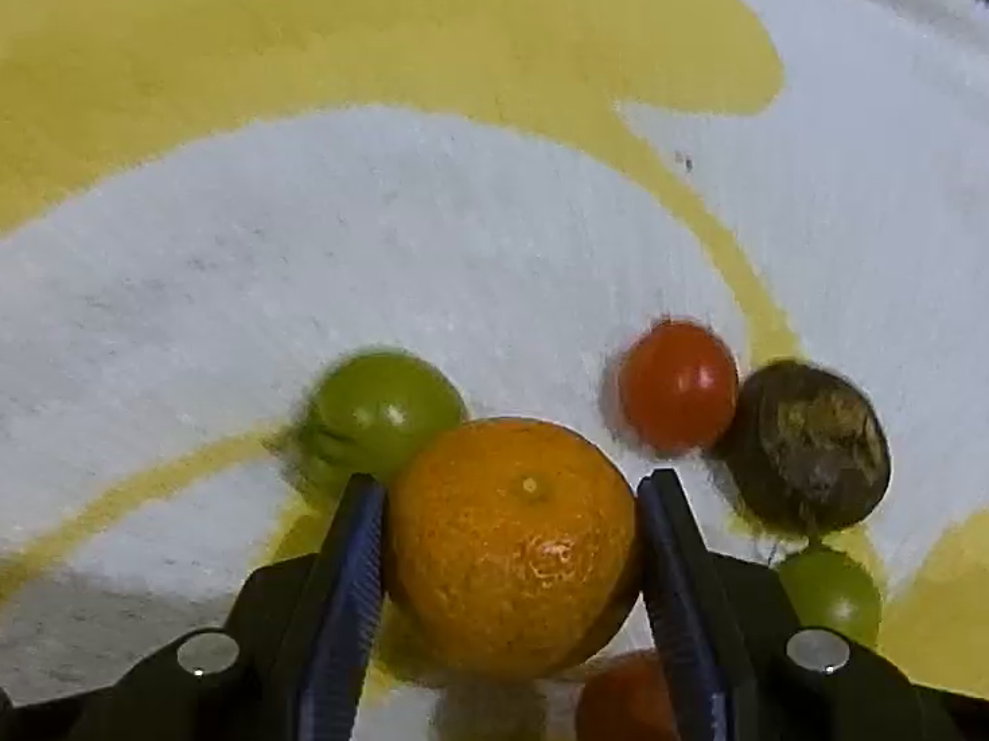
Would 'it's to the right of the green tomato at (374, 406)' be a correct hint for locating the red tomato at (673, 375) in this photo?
yes
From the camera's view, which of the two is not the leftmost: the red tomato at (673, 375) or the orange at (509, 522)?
the red tomato
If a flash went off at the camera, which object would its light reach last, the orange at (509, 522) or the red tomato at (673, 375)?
the red tomato
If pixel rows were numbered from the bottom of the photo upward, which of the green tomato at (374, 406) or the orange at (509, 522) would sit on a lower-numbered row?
the orange
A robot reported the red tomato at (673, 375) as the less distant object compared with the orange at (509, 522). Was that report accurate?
no
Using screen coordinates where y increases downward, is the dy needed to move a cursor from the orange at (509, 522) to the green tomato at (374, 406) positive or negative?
negative
